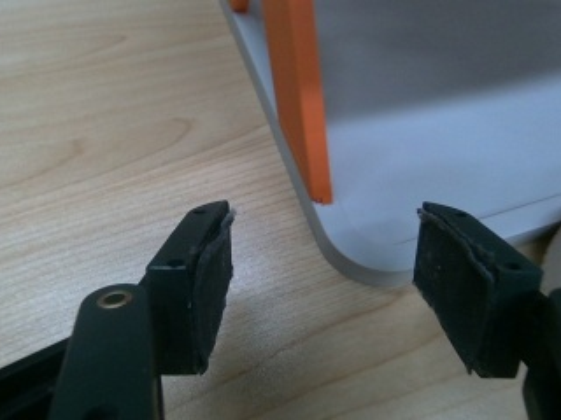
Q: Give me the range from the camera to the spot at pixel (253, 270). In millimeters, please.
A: 126 mm.
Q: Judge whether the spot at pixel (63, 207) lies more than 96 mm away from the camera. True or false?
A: True.
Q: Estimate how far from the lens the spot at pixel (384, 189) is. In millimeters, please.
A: 137 mm.
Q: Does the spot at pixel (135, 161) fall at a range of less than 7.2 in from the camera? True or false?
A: True.
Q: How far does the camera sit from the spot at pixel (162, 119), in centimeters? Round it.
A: 16 cm.
